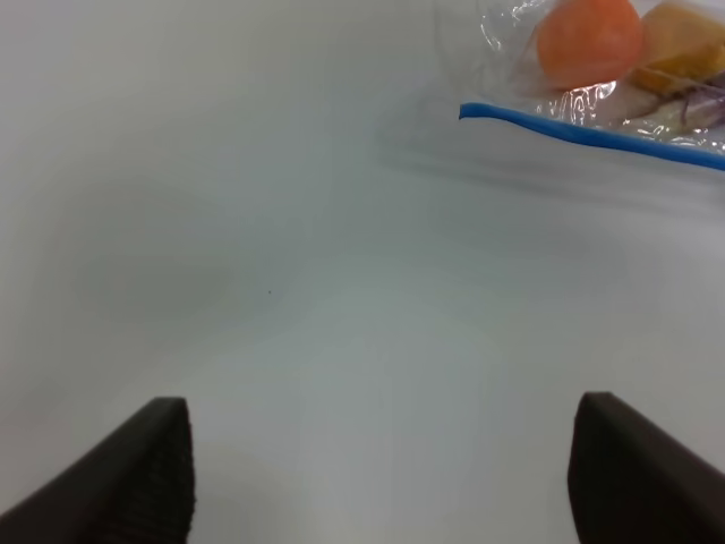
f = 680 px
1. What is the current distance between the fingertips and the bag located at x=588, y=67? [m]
My estimate: 0.45 meters.
